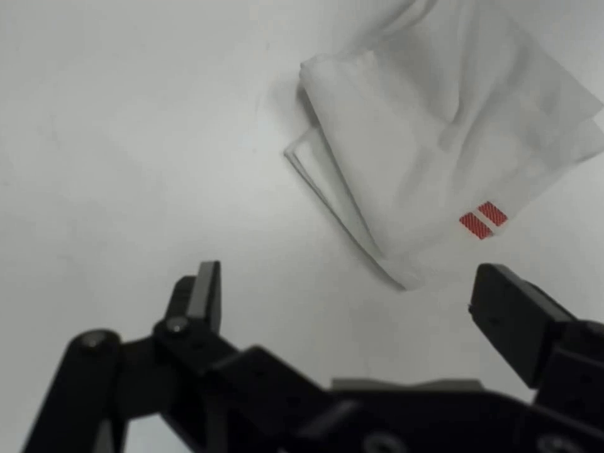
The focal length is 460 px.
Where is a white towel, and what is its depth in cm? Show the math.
Position in the image: (455, 114)
Endpoints: (333, 212), (532, 39)
Apparent size = √((532 − 333)² + (212 − 39)²) = 264 px
True size ≈ 17.5 cm
Distance from the camera = focal length × true size / apparent size = 460 × 17.5 / 264 = 30.5 cm
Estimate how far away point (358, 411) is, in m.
0.079
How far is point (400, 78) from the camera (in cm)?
31.6
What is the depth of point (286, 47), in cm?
34.9
